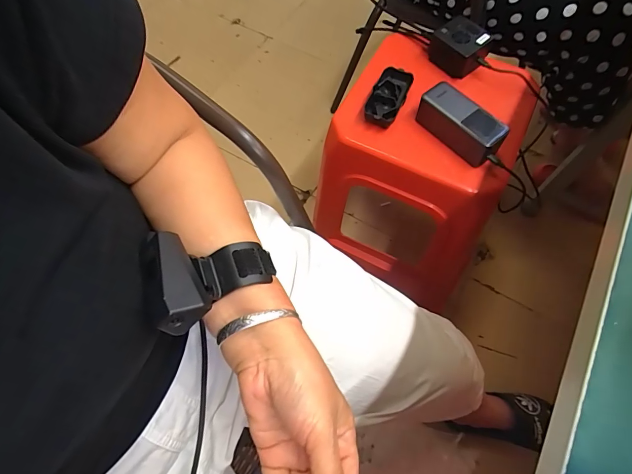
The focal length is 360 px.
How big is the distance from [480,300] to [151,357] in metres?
0.850

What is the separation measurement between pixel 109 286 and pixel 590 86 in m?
0.845

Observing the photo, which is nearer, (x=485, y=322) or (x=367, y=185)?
(x=367, y=185)

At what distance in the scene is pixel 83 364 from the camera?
0.221 metres

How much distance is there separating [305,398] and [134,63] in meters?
0.238

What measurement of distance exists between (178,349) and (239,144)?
0.226 metres

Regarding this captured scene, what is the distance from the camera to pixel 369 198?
43.16 inches

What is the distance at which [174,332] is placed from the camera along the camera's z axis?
0.247 meters

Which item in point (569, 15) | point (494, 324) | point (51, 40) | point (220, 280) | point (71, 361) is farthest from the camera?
point (494, 324)

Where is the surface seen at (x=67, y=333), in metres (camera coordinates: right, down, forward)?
(-0.139, 0.054, 0.211)

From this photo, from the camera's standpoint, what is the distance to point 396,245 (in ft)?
3.323

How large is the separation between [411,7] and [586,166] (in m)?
0.593

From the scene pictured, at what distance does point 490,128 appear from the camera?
19.72 inches

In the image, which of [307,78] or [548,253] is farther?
[307,78]

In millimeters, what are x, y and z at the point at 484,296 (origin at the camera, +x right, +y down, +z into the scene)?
(457, 160, 939)

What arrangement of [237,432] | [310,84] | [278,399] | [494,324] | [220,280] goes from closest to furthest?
[278,399] < [220,280] < [237,432] < [494,324] < [310,84]

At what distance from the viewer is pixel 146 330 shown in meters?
0.247

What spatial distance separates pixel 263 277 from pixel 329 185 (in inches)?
17.99

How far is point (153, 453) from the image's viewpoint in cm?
32.1

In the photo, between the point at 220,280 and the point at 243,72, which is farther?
the point at 243,72

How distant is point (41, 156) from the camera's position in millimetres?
187

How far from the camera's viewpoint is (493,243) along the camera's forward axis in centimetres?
100.4

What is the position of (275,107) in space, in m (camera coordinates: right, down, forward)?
(-0.151, -0.501, 1.395)
